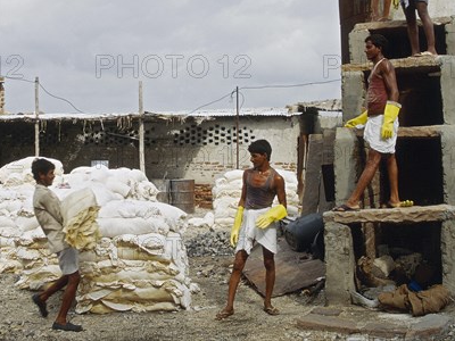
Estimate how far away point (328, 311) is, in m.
6.418
